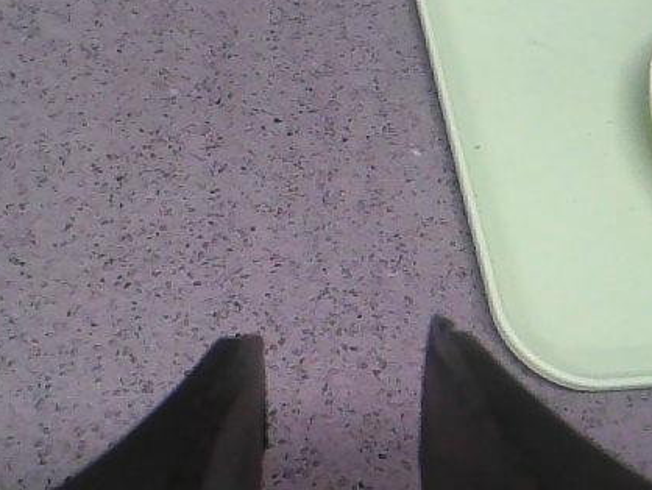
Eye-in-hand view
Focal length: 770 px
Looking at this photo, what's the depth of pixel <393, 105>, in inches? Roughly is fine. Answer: It's 14 inches away.
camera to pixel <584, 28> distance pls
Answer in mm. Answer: 387 millimeters, roughly.
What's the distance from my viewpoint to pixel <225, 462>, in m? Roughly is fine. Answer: I'd say 0.08 meters.
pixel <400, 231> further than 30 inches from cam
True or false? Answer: False.
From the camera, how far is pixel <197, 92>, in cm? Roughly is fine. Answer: That's 34 centimeters.
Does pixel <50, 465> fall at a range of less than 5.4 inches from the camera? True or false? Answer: False.
